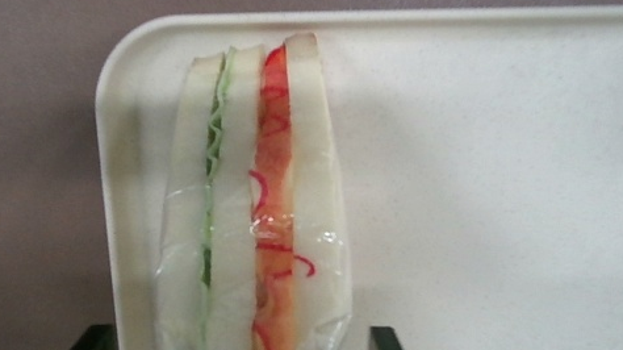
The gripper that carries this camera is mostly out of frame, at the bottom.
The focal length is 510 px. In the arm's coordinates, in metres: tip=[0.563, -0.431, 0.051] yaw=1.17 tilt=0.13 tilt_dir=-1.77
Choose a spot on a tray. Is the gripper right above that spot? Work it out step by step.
Tray: pixel (518, 144)
Where the gripper would land: (245, 339)
Gap right in the picture ≈ 0.093 m
Gap up in the picture ≈ 0.058 m
Picture right, in the arm's axes = (cos(yaw), sin(yaw)) = (cos(1.17), sin(1.17)) = (0.390, 0.921)
Picture up, in the arm's axes = (-sin(yaw), cos(yaw)) = (-0.921, 0.390)
Move = gap right · picture right + gap up · picture up = 0.093 · (0.390, 0.921) + 0.058 · (-0.921, 0.390) = (-0.017, 0.108) m
Goal = tip + move = (0.563, -0.431) + (-0.017, 0.108) = (0.546, -0.323) m
Distance to move = √((-0.017)² + 0.108²) = 0.109 m
Lined up (within 0.02 m)? 0.109 ≥ 0.02, so no
